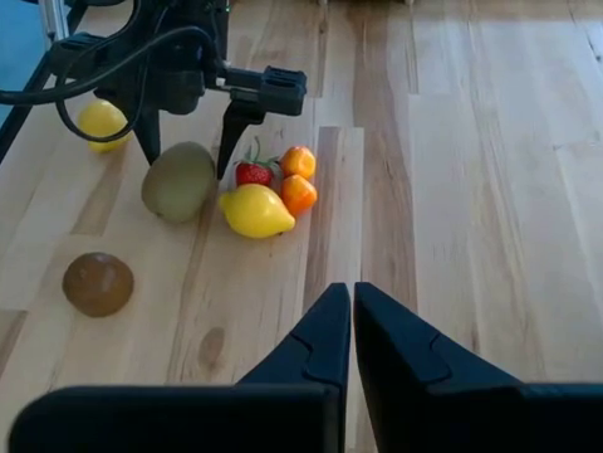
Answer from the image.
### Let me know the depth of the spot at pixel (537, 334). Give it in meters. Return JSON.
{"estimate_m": 0.289}

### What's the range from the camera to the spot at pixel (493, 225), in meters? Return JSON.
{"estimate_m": 0.334}

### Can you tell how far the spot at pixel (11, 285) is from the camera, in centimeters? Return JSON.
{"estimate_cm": 34.3}

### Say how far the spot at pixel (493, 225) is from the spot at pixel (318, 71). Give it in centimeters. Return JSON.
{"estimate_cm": 24.6}

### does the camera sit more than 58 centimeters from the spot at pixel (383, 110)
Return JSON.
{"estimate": false}

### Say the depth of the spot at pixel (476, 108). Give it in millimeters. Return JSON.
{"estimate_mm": 399}

